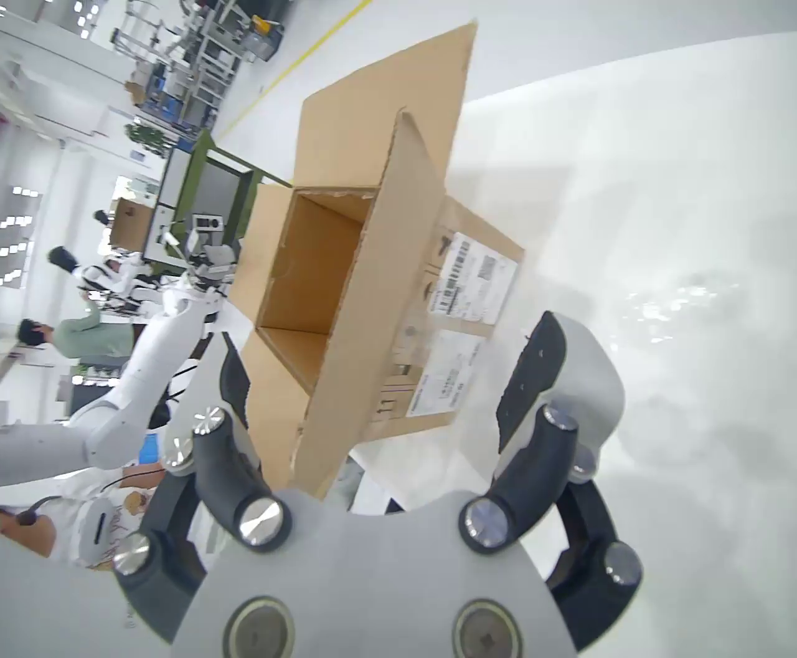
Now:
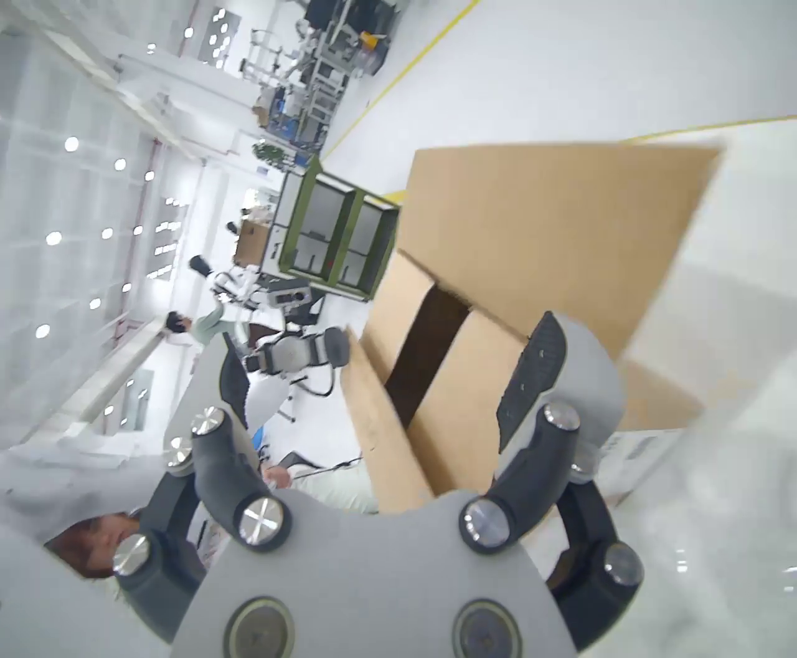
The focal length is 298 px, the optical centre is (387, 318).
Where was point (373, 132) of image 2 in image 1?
[269, 118]
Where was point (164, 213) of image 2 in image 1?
[11, 205]
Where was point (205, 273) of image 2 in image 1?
[70, 268]
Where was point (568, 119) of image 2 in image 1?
hidden
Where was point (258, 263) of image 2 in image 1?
[140, 249]
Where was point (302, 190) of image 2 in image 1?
[191, 168]
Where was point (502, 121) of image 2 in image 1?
hidden
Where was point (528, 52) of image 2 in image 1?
hidden
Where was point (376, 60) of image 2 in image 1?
[269, 46]
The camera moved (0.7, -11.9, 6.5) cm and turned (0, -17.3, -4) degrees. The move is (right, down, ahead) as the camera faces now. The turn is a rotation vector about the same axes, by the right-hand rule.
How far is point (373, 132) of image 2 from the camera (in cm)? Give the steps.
In image 1: (269, 118)
Lens distortion: small
Corrected for the turn = (269, 118) rotated by (0, 17.3, 4) degrees = (378, 126)
Parallax in y = 126 - 132 = -6 px, too small to triangulate
Depth by eye ~ 309.6 cm
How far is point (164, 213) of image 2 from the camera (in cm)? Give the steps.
In image 1: (11, 205)
Lens distortion: too large to triangulate
Depth by eye ~ 579.7 cm
